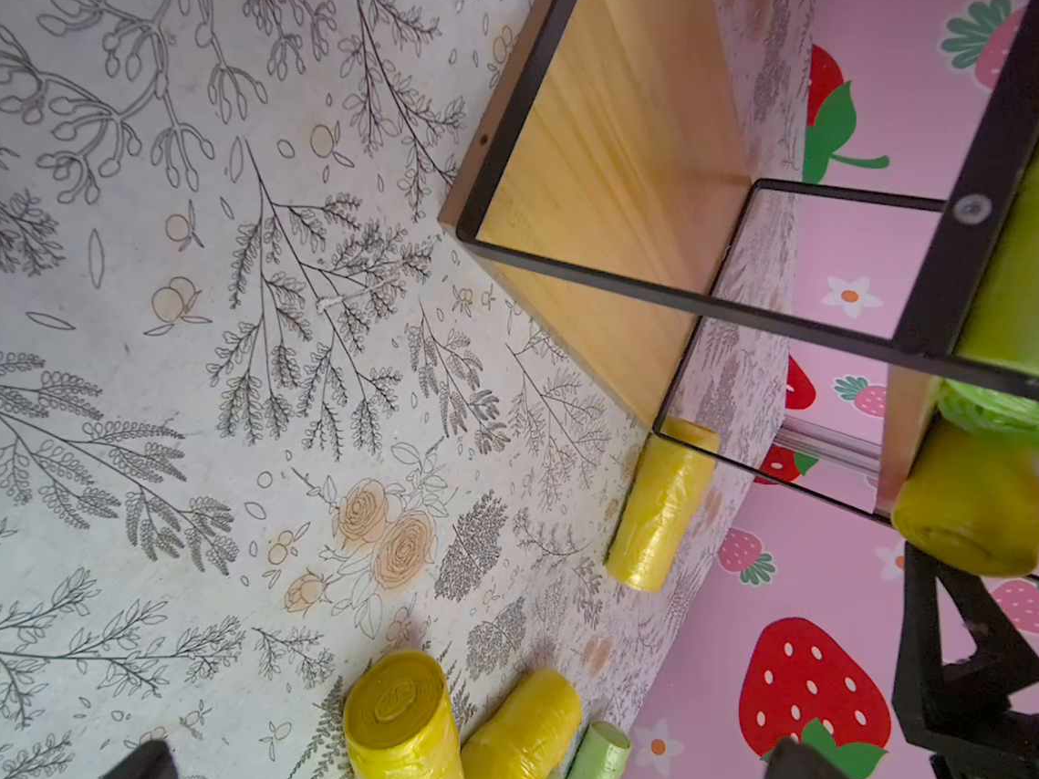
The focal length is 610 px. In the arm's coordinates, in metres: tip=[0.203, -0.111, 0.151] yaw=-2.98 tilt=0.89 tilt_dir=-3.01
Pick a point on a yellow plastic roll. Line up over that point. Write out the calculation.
Yellow plastic roll: at (400, 728)
Going straight down, the gripper lands at: (101, 453)
Gap right in the image ≈ 0.069 m
Gap up in the image ≈ -0.155 m
Image right, in the arm's axes = (cos(yaw), sin(yaw)) = (cos(-2.98), sin(-2.98)) = (-0.987, -0.161)
Image up, in the arm's axes = (-sin(yaw), cos(yaw)) = (0.161, -0.987)
Move = gap right × image right + gap up × image up = 0.069 × (-0.987, -0.161) + (-0.155) × (0.161, -0.987) = (-0.093, 0.142) m
New position = tip + move = (0.203, -0.111) + (-0.093, 0.142) = (0.110, 0.031) m
Distance to move = √((-0.093)² + 0.142²) = 0.170 m
Lined up to begin with (within 0.02 m)? 0.170 ≥ 0.02, so no
